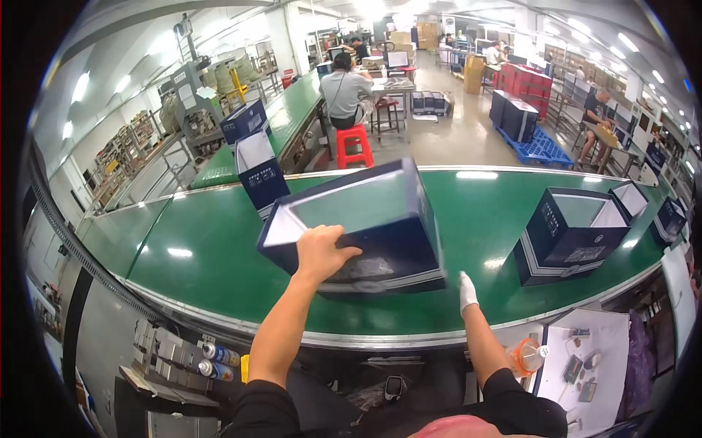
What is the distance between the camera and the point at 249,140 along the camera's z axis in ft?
3.032

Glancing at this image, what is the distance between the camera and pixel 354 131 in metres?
2.107

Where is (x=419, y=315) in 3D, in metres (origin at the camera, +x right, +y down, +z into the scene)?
(0.194, 0.355, 0.750)

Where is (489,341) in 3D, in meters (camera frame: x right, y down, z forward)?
(0.280, 0.282, 0.398)

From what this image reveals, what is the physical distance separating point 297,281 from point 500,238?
77.1 cm

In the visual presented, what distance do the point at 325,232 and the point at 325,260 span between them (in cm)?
4.9

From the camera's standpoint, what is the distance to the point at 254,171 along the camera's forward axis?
0.746 metres

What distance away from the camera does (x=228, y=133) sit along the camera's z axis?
1.214m

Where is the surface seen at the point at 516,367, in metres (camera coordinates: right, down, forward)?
(0.354, 0.355, 0.353)

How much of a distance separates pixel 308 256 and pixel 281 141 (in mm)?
1395

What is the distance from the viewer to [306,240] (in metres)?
0.376

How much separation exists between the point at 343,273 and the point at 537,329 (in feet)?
2.068

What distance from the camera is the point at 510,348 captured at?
0.409 m

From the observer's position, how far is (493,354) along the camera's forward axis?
36.4 centimetres

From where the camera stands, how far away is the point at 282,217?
594mm

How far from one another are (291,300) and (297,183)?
996 millimetres

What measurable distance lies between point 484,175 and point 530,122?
1.947m

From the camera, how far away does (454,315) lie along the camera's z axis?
0.706 metres
